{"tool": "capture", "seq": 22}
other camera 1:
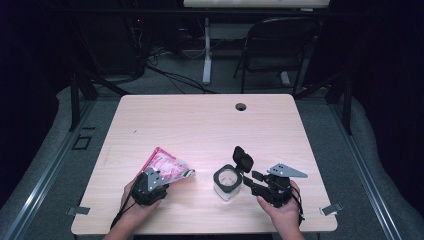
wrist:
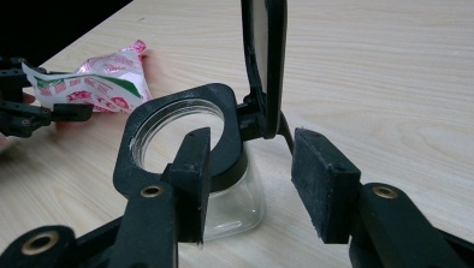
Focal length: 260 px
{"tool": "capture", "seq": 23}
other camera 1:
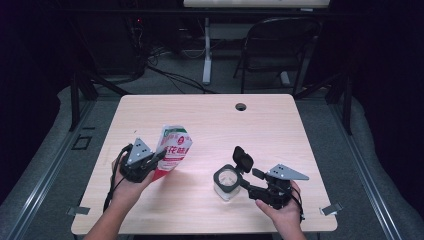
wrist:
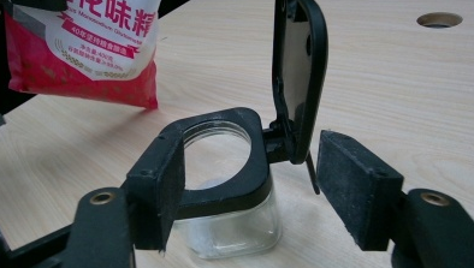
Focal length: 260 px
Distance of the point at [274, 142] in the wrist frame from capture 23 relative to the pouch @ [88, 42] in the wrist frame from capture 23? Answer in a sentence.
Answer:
My estimate is 20.4 cm.
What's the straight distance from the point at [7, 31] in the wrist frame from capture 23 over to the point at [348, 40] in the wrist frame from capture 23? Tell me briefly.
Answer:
40.1 cm
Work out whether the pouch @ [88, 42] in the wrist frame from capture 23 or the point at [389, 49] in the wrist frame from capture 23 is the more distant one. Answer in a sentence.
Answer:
The point at [389, 49] in the wrist frame from capture 23 lies farther out.
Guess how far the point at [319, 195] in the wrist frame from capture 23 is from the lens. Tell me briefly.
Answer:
21.5 cm.
